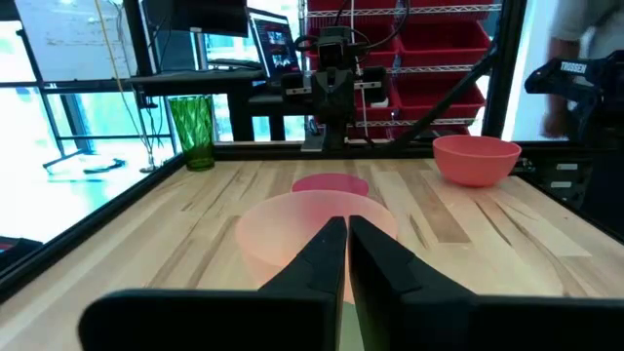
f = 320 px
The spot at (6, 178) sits 226.6 cm from the camera.
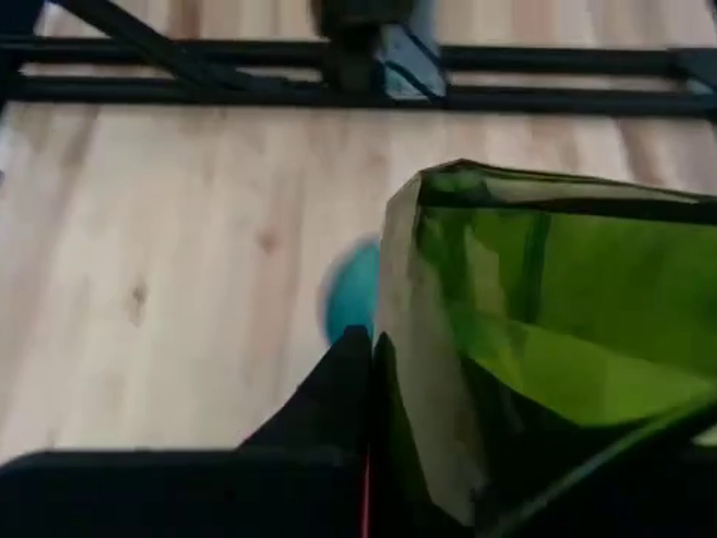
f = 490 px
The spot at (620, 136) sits 49.4 cm from the camera.
